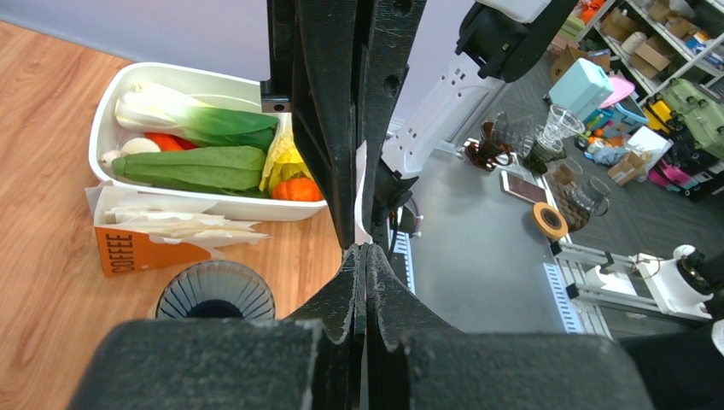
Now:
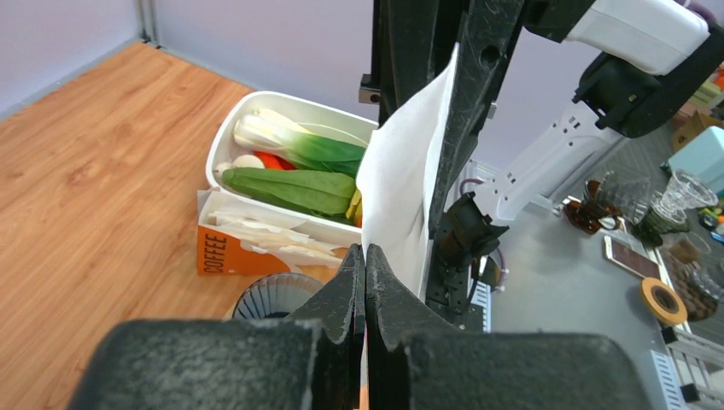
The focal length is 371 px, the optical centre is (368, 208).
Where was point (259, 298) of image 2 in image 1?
[181, 292]
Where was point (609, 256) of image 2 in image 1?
[506, 189]
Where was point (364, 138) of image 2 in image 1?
hidden
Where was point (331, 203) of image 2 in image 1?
[242, 178]
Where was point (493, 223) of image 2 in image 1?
[402, 177]
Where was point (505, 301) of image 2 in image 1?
[423, 245]
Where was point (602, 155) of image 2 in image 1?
[492, 97]
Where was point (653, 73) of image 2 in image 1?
[521, 21]
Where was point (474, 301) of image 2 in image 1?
[396, 250]
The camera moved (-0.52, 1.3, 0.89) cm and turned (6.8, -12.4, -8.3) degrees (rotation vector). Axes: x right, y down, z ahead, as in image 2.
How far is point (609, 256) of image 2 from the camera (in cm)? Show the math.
In image 1: (506, 189)
Lens distortion: small
Without the rotation = (506, 189) rotated by (-6.8, 12.4, 8.3) degrees = (606, 262)
Shift in y = 262 - 256 = 6 px, too small to triangulate
Depth ~ 81.4 cm
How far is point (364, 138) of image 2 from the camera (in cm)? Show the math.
In image 1: hidden, so can't triangulate
Depth ~ 74.1 cm
